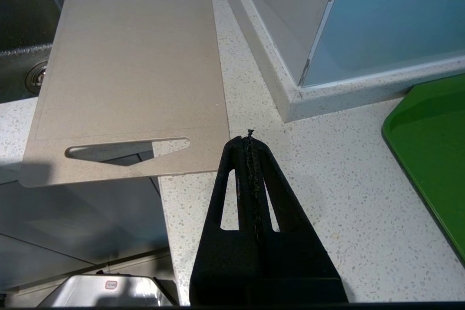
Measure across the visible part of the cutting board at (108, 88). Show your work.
Real size ≈ 24.7 cm
Opposite edges: (40, 94), (221, 79)
Apparent size = sqrt((221 - 40)^2 + (94 - 79)^2) = 182 px
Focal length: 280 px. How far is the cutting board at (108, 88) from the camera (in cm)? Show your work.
Distance from the camera = focal length * real size / apparent size = 280 * 24.7 / 182 = 38.0 cm
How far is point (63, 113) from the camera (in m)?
0.358
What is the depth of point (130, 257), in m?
1.049
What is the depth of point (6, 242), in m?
0.574
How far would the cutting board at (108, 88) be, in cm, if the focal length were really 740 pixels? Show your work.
Distance from the camera = focal length * real size / apparent size = 740 * 24.7 / 182 = 100.4 cm
